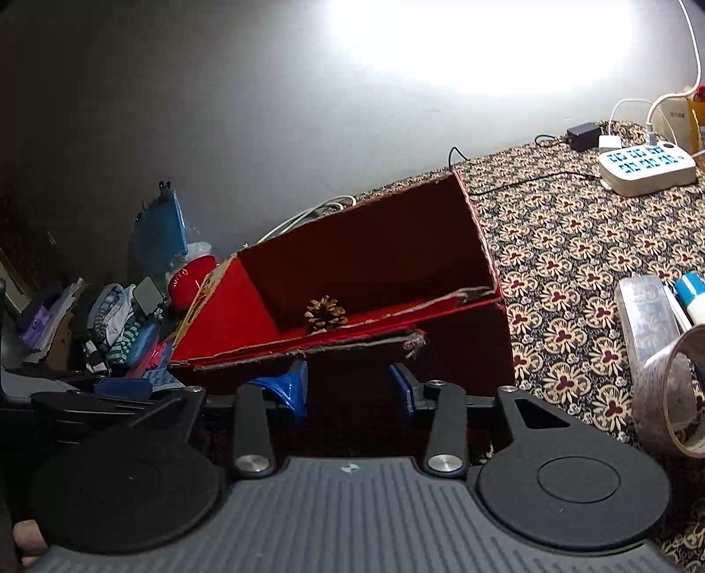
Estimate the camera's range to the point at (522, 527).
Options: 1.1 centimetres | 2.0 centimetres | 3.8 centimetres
3.8 centimetres
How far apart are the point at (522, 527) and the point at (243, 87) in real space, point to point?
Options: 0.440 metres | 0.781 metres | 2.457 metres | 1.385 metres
0.781 metres
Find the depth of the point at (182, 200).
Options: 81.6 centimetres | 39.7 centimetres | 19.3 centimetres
81.6 centimetres
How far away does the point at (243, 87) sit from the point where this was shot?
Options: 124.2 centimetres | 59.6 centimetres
59.6 centimetres
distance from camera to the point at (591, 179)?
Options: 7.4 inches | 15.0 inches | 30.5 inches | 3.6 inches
15.0 inches
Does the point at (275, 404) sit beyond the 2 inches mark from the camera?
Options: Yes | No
Yes
